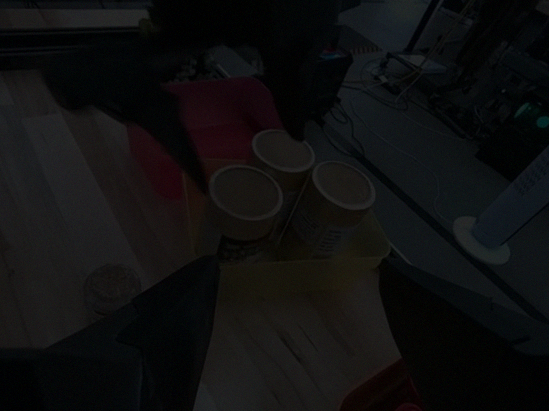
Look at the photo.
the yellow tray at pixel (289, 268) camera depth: 31.9 cm
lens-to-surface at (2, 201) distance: 35.1 cm
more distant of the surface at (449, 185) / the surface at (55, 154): the surface at (449, 185)
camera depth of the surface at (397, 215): 188.4 cm
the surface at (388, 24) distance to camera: 378.0 cm
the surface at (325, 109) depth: 231.1 cm
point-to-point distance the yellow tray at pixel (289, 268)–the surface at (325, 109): 211.6 cm
